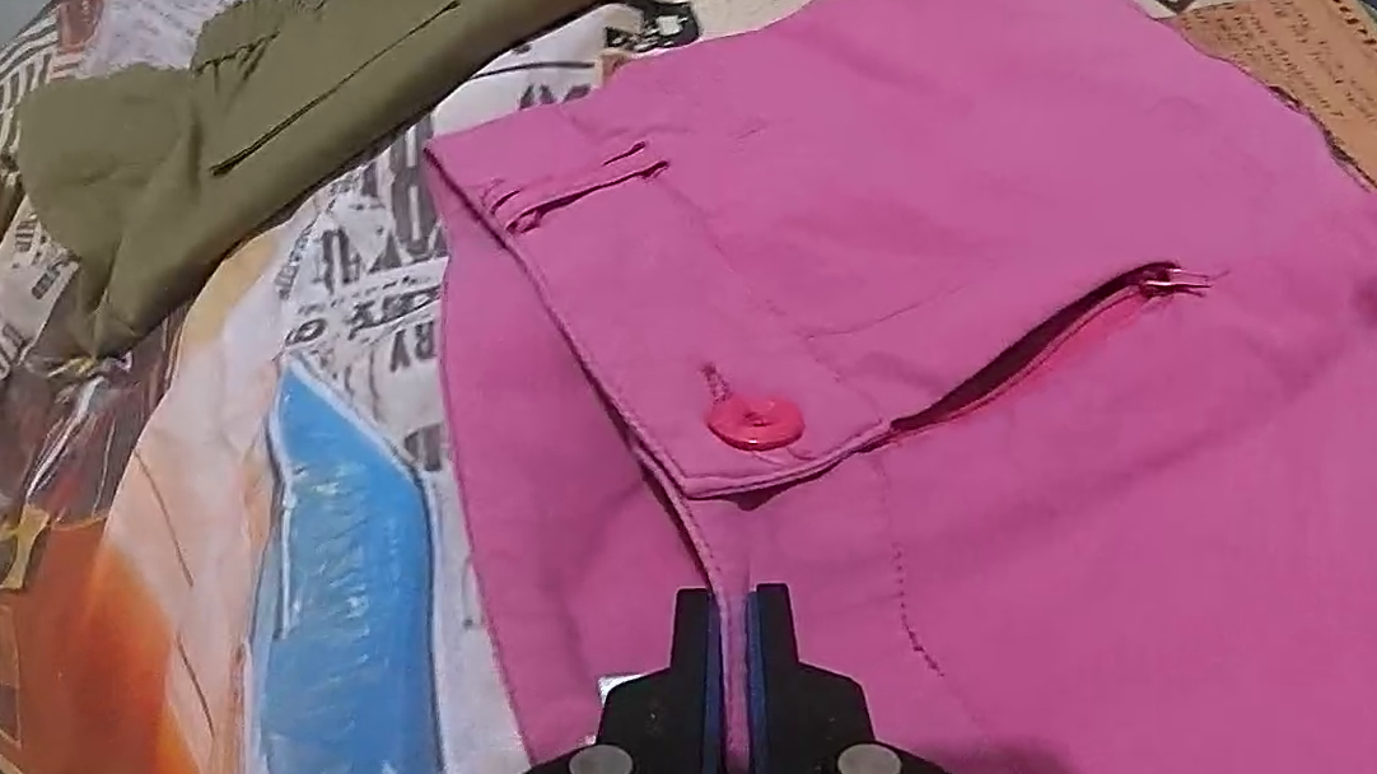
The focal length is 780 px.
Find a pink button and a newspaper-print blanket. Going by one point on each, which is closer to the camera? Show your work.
Pink button: at (757, 425), depth ~ 14.3 cm
Newspaper-print blanket: at (169, 592), depth ~ 16.3 cm
Compare the depths: 14.3 < 16.3
Answer: pink button
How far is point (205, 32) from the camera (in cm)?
31.2
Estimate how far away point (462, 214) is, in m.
0.204
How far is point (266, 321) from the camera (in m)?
0.200
